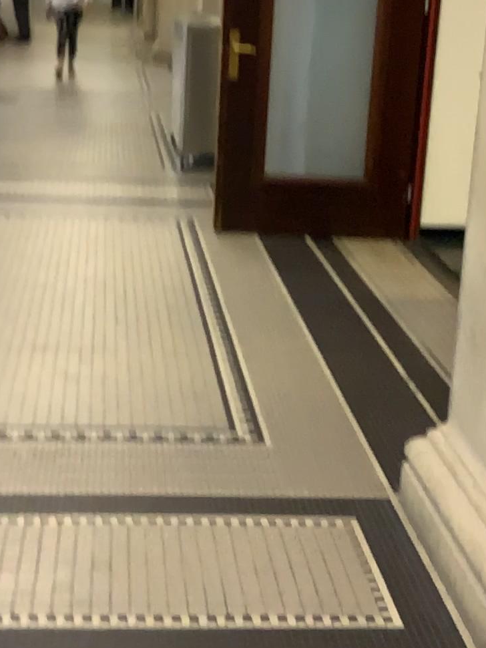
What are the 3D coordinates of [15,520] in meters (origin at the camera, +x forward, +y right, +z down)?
(2.83, -0.59, 0.51)

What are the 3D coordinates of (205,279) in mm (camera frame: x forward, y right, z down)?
(4497, -157, -186)

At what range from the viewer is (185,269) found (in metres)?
4.58

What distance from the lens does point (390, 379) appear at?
3766 mm

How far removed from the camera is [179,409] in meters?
3.48

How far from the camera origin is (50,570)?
2635 millimetres

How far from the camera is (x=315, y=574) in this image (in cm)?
268

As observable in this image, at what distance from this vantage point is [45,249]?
467 cm

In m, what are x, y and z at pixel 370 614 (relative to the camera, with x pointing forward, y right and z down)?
(2.55, 0.29, 0.66)

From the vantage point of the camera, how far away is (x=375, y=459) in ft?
10.8

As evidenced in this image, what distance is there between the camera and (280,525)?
2.90 m

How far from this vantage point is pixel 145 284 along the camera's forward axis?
14.4 ft
